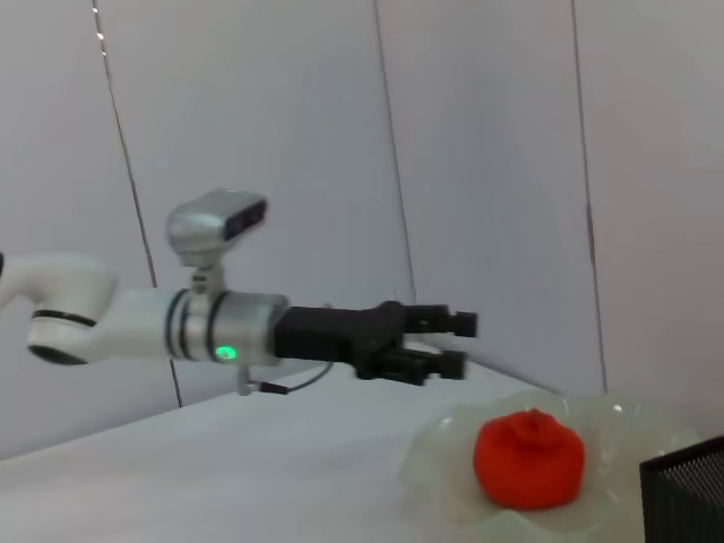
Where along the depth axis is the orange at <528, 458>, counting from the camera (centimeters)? Around 51.0 cm.
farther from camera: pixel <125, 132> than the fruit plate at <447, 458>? Yep.
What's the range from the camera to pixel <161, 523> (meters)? The depth is 0.586 m.
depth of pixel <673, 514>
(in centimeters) Roughly 35.0 cm.
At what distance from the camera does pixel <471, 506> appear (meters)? That's 0.535 m.
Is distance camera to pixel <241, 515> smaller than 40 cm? Nope.
